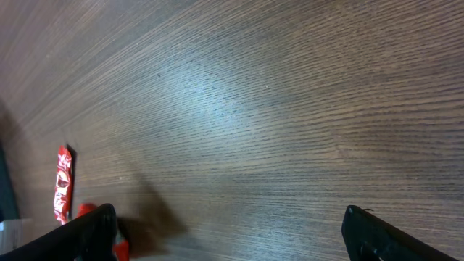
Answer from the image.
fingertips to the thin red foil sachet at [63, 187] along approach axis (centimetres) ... 23.8
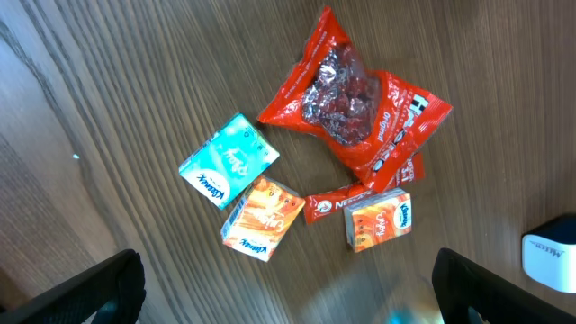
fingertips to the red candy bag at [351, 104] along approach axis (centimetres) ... 19.0
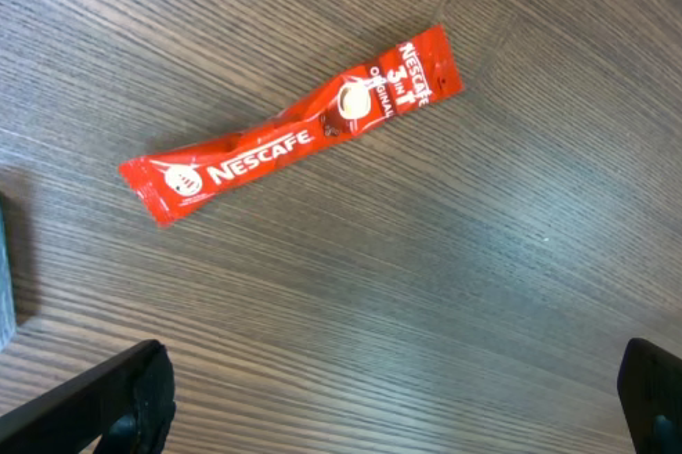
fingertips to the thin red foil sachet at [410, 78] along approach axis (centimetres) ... 14.0
